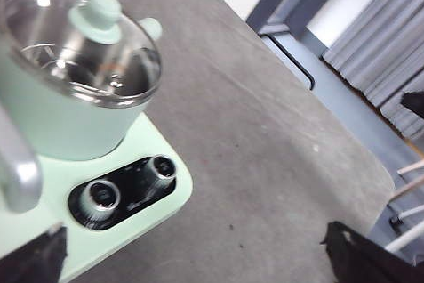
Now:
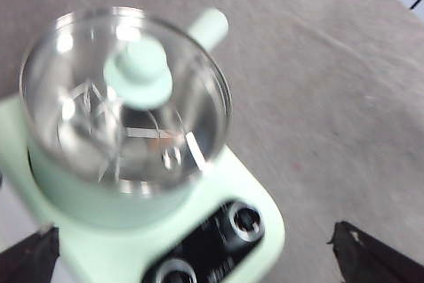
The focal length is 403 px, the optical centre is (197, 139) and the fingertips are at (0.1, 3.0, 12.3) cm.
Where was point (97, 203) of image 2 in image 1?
[48, 108]
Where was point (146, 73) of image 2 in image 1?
[105, 14]
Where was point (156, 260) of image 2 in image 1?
[84, 182]
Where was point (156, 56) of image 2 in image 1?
[113, 8]
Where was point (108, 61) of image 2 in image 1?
[73, 9]
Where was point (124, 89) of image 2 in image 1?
[83, 27]
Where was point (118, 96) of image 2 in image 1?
[79, 30]
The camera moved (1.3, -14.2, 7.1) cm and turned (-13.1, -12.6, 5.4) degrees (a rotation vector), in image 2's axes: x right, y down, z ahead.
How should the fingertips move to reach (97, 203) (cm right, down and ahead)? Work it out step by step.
Same point in image 1: (48, 108)
Lens distortion: small
Without the rotation = (48, 108) rotated by (13.1, 12.6, -5.4) degrees = (132, 26)
Parallax in y = 26 - 203 = -177 px
Pixels from centre = 26 - 139 = -113 px
Depth = (focal length * move down - pixels from centre * move ahead) / parallax = (403 * (-14.2) - (-113) * 7.1) / (-177) = (-5722.6 - (-802.3)) / (-177) = -4920.3 / (-177) = 27.8 cm
Right of the camera = (x - centre x) * depth / focal length = (97 - 197) * 27.8 / 403 = -6.9 cm
Down from the camera = (y - centre y) * depth / focal length = (203 - 139) * 27.8 / 403 = 4.4 cm
From the fingertips = (right, down, depth) - fingertips = (-6.9, 4.4, 27.8) - (0.1, 3.0, 12.3) = (-7.0, 1.4, 15.5) cm
Between the fingers? no
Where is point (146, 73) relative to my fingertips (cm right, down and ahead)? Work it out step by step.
Same point in image 1: (105, 14)
Lens distortion: small
Without the rotation = (105, 14) rotated by (13.1, 12.6, -5.4) degrees = (174, -85)
Parallax in y = -85 - 73 = -158 px
Pixels from centre = -85 - 139 = -224 px
Depth = (focal length * move down - pixels from centre * move ahead) / parallax = (403 * (-14.2) - (-224) * 7.1) / (-158) = (-5722.6 - (-1590.4)) / (-158) = -4132.2 / (-158) = 26.2 cm
Right of the camera = (x - centre x) * depth / focal length = (146 - 197) * 26.2 / 403 = -3.3 cm
Down from the camera = (y - centre y) * depth / focal length = (73 - 139) * 26.2 / 403 = -4.3 cm
From the fingertips = (right, down, depth) - fingertips = (-3.3, -4.3, 26.2) - (0.1, 3.0, 12.3) = (-3.4, -7.3, 13.9) cm
Between the fingers? no
